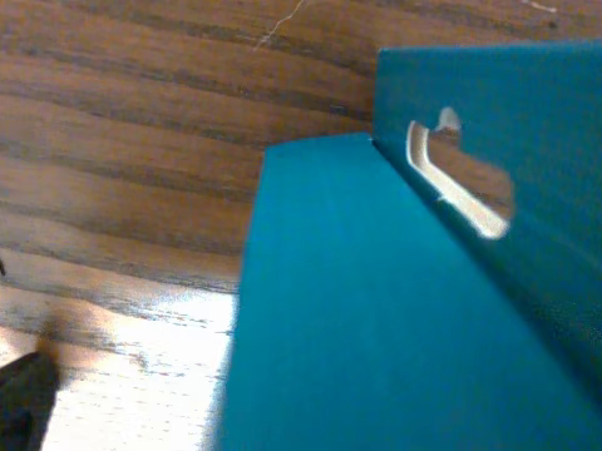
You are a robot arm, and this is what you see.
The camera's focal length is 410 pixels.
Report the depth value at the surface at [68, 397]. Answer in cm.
Roughly 9.9 centimeters from the viewpoint.
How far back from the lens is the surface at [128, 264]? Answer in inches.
Around 3.4 inches.
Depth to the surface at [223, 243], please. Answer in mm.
About 85 millimeters.
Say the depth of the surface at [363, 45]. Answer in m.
It's 0.072 meters away.
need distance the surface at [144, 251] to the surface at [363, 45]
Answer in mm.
Roughly 59 millimeters in a straight line.
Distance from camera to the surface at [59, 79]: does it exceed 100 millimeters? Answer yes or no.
No
